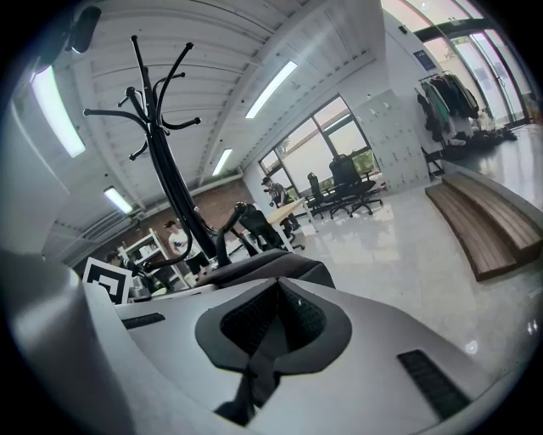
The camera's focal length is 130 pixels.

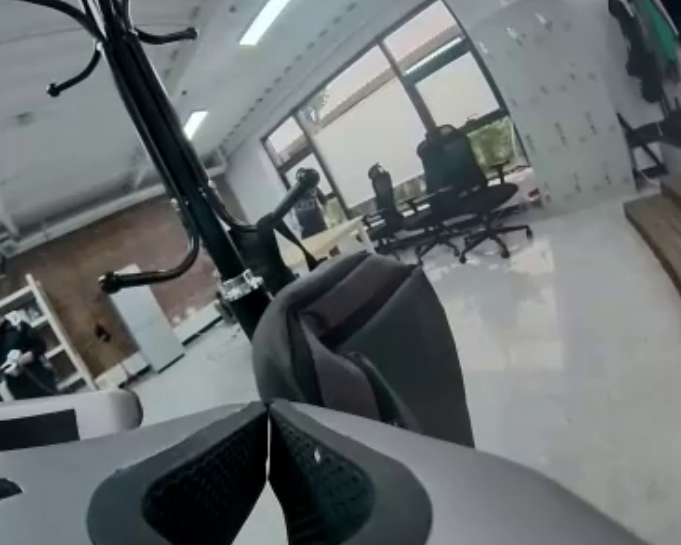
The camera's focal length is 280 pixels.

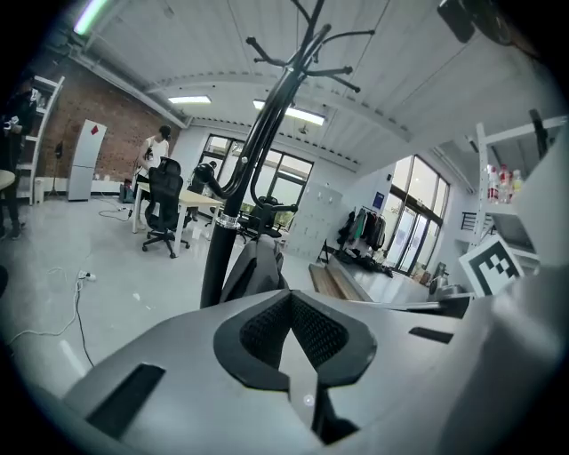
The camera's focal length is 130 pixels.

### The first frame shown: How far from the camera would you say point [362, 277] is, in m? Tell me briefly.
It's 1.03m away.

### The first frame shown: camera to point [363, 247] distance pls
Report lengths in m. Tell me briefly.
The camera is 1.38m from point [363, 247].

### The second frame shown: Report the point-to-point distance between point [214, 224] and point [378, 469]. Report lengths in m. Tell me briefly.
I'd say 0.30m.

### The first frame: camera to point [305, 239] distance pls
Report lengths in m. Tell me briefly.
The depth is 2.50m.

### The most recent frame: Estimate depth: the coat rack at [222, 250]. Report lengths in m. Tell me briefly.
About 0.26m.

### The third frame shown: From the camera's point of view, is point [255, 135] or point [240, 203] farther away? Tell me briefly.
Point [240, 203] is further away.

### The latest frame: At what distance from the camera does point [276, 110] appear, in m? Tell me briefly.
About 0.22m.

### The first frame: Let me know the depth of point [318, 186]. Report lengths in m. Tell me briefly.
Approximately 3.06m.

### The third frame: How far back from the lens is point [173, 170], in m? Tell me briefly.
I'd estimate 1.13m.

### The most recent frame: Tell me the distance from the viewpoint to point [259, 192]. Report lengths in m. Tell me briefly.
3.78m, roughly.

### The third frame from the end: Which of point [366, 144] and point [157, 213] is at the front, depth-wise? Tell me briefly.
Point [366, 144], it seems.

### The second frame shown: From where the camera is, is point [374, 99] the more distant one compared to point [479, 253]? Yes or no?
Yes

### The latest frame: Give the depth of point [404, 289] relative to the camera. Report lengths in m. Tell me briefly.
2.45m from the camera.

